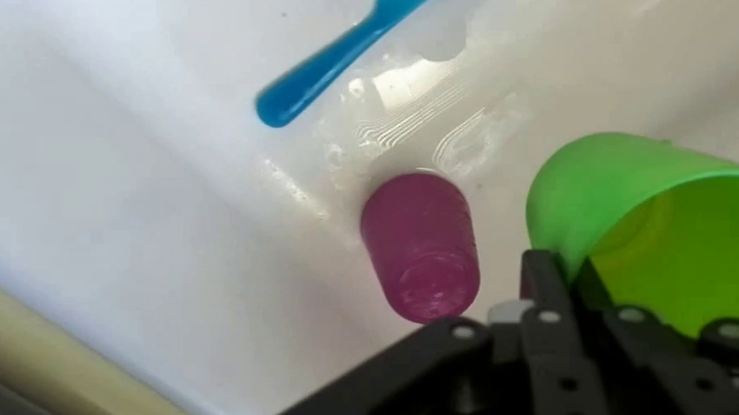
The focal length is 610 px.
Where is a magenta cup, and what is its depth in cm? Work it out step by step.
Pixel: (415, 212)
Edges: (371, 259), (473, 234)
Size in pixels = √((473 − 371)² + (259 − 234)²) = 105 px
Physical size ≈ 6.4 cm
Depth = focal length × physical size / size in pixels = 610 × 6.4 / 105 = 37.2 cm
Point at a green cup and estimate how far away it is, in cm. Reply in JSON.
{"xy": [707, 241], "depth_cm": 19.8}
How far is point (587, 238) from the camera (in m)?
0.152
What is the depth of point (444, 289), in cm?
35.0
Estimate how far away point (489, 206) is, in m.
0.430
